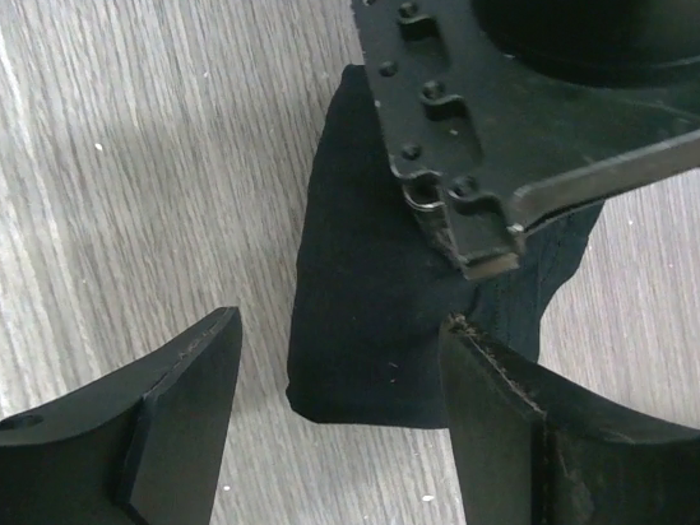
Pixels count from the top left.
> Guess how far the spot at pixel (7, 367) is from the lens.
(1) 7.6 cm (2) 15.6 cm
2
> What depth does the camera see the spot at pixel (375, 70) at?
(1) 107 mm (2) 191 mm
1
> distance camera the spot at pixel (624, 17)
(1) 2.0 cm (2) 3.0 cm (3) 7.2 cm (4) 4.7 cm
3
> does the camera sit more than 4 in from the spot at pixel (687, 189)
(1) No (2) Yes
2
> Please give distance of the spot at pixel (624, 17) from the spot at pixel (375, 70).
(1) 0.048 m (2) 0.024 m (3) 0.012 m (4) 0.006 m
1
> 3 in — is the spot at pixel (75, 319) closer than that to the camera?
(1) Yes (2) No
2
